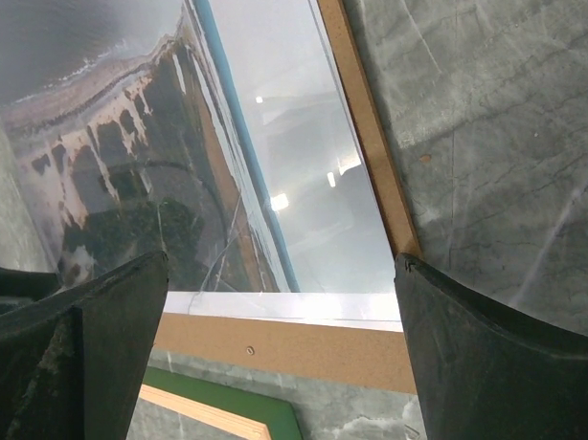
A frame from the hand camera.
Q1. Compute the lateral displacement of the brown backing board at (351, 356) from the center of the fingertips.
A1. Should be 3.1 cm to the right.

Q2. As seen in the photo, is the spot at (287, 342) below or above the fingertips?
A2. In the photo, the spot at (287, 342) is below the fingertips.

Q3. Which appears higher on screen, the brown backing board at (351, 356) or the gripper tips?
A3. The gripper tips are higher in the picture.

